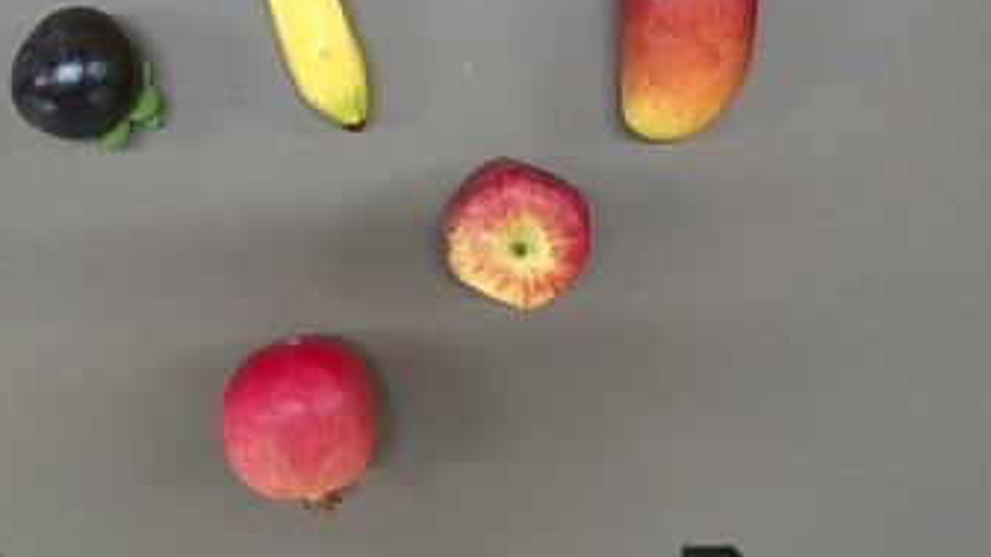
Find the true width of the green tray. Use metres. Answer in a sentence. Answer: I don't see any green tray in this image.
